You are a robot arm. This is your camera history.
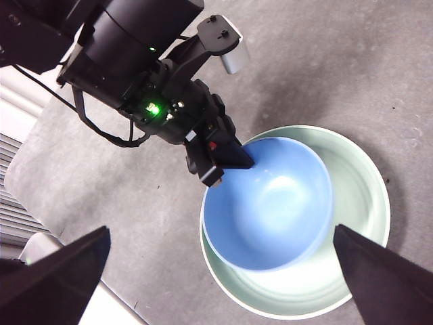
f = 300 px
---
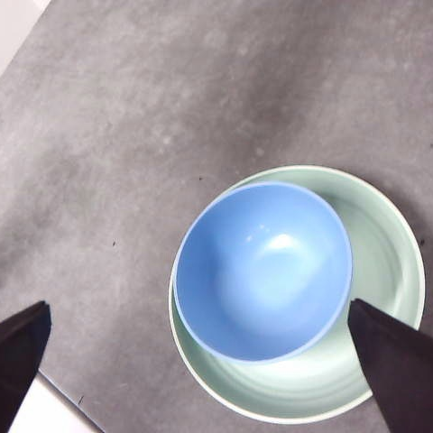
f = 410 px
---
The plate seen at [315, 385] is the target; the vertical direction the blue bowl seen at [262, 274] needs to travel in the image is down.
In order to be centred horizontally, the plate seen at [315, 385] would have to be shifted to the left.
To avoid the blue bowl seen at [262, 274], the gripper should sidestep left.
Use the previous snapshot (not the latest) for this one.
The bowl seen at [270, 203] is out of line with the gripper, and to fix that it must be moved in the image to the left.
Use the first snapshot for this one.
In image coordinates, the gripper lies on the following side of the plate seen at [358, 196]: left.
